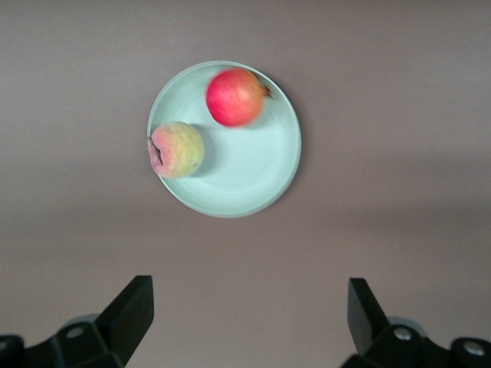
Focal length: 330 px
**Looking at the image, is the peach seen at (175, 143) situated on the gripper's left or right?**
Left, no doubt.

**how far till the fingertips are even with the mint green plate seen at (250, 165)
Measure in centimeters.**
Estimated 34.5 centimeters.

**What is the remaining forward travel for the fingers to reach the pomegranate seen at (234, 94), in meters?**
0.271 meters more.

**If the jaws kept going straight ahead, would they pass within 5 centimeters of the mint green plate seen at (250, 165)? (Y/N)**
Y

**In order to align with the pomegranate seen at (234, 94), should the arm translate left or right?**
Left.

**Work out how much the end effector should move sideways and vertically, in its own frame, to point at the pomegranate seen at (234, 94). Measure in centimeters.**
Go 3.9 centimeters left and 11.8 centimeters up.

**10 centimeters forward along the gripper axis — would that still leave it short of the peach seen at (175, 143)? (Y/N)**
Y

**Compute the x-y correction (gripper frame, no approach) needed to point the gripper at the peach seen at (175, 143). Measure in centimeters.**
Shift 12.0 centimeters left and 5.5 centimeters up.

